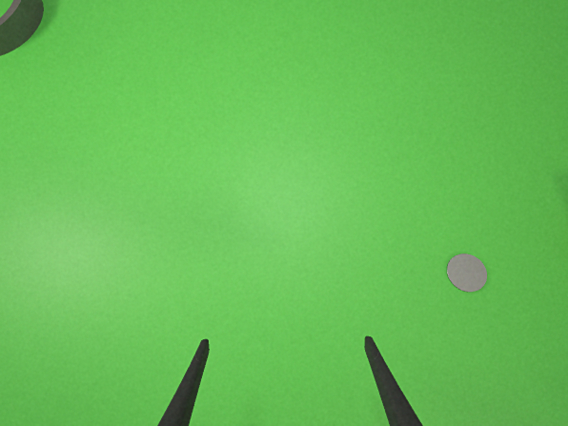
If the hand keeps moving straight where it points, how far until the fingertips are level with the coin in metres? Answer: 0.077 meters
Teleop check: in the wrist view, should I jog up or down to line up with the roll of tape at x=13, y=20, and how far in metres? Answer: up by 0.171 meters
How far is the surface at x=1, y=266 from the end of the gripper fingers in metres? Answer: 0.247 meters
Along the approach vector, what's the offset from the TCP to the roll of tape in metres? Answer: 0.224 meters
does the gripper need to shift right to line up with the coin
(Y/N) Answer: Y
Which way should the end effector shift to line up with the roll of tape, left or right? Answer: left
